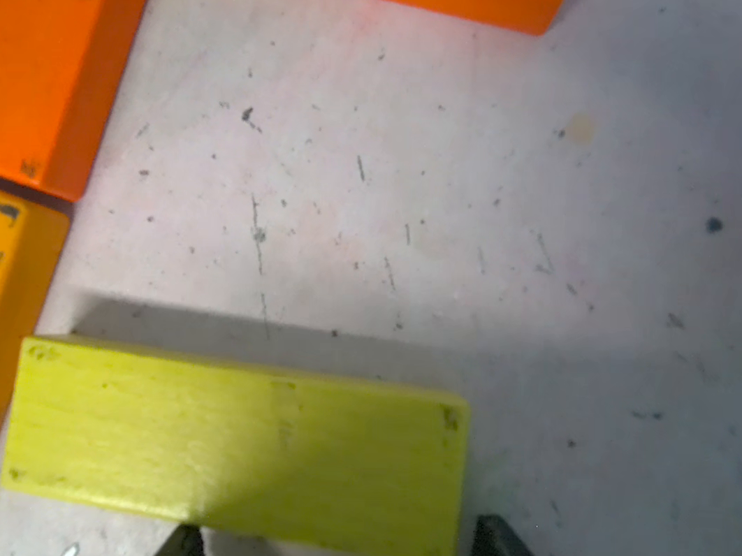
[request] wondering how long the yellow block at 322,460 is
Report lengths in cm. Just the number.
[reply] 8.5
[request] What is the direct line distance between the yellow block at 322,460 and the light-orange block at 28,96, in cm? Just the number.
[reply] 9.2
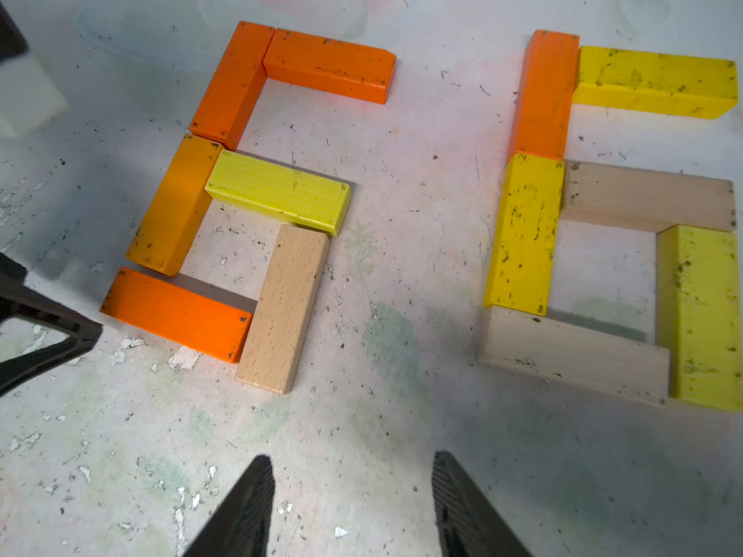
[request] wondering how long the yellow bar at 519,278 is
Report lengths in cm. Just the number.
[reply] 8.9
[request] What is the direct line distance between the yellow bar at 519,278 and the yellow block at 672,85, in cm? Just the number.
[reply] 15.4
